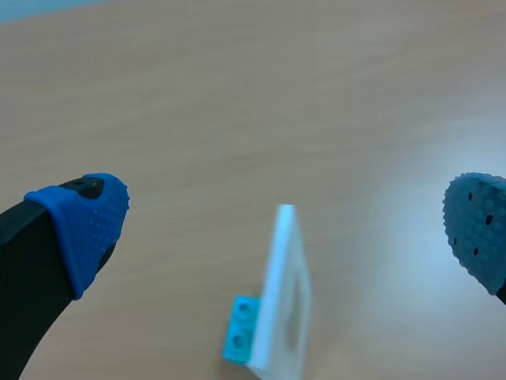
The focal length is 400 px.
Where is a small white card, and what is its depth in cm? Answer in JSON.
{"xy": [284, 319], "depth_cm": 14.8}
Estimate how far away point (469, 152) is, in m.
0.257
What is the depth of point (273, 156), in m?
0.278
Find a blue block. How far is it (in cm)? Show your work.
Location: (242, 329)
Opposite edges: (235, 362), (247, 296)
Apparent size = √((247 - 235)² + (362 - 296)²) = 67 px
True size ≈ 3.1 cm
Distance = focal length · true size / apparent size = 400 · 3.1 / 67 = 18.5 cm
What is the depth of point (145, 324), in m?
0.227
